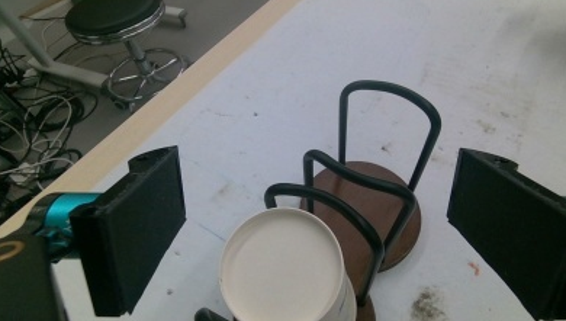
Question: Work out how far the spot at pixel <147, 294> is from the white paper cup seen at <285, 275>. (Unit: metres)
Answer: About 0.190 m

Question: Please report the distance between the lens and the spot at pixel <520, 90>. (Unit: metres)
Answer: About 0.362 m

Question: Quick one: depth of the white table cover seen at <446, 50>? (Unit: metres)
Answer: About 0.417 m

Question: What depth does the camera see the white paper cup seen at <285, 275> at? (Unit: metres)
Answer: About 0.134 m

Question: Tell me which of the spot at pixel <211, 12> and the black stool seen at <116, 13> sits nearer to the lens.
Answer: The black stool seen at <116, 13>

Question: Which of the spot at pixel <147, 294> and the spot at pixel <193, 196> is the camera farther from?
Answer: The spot at pixel <193, 196>

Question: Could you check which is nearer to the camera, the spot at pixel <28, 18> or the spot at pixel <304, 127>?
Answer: The spot at pixel <304, 127>

